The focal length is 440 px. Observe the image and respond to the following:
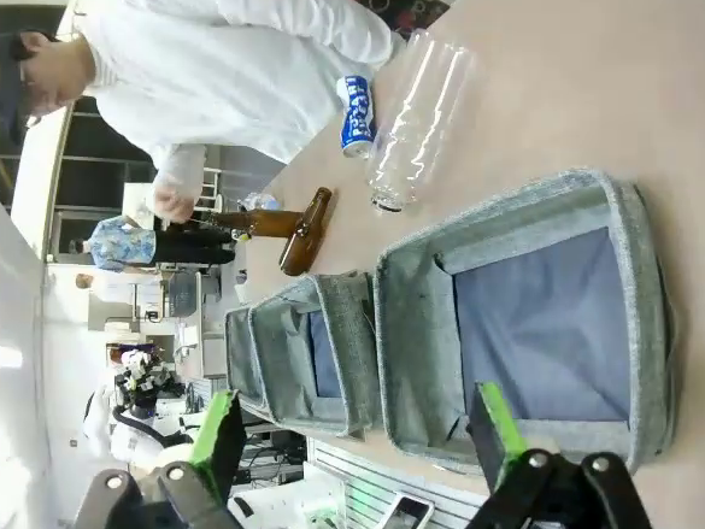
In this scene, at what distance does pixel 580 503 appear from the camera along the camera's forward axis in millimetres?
95

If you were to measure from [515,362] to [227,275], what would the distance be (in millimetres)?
4872

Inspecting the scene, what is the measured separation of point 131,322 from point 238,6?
5.633m

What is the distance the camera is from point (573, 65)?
13.57 inches

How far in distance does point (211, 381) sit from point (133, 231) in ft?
7.619

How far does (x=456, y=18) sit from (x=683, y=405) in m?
0.498

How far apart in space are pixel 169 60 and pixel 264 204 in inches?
15.99

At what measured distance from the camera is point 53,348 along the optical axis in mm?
4756

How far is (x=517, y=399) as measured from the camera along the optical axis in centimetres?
38.9

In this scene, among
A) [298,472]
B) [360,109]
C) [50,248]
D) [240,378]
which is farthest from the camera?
[50,248]

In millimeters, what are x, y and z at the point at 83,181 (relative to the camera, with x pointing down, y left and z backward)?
(-1180, 3758, -5179)

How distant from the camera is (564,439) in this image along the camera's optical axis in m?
0.332

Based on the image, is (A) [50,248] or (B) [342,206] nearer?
(B) [342,206]

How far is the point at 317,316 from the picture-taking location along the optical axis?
2.577ft

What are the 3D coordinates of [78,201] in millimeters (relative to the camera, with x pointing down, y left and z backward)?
(-882, 3779, -5120)

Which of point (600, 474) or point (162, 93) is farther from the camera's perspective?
point (162, 93)

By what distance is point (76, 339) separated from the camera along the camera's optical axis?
4941 mm

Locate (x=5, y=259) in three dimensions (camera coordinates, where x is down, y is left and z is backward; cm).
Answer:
(-6.4, 347.9, -335.0)

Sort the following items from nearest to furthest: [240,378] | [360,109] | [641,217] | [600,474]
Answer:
[600,474] < [641,217] < [360,109] < [240,378]

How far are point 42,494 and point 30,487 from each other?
1.977 feet

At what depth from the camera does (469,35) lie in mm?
466

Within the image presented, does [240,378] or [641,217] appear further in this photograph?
[240,378]

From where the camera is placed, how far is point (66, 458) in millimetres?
4582
